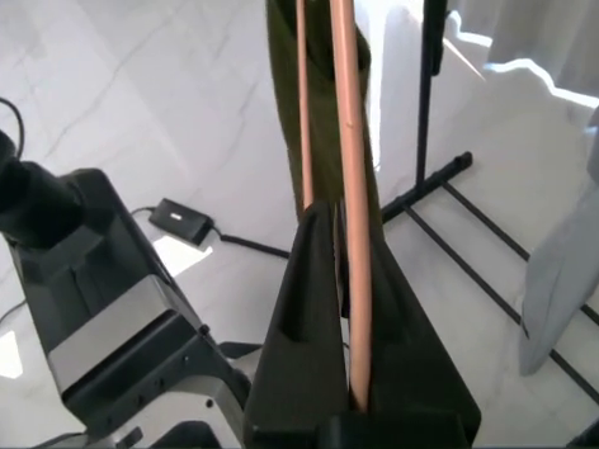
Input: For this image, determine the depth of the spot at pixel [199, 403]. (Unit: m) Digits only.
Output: 0.379
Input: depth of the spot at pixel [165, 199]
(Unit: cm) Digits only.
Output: 141.5
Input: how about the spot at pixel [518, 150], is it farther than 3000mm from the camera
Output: No.
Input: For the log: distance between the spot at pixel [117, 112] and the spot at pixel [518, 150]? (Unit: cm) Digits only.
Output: 156.5
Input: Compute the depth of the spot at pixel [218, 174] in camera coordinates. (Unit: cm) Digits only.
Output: 146.0
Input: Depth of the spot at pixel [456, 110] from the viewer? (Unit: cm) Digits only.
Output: 140.2
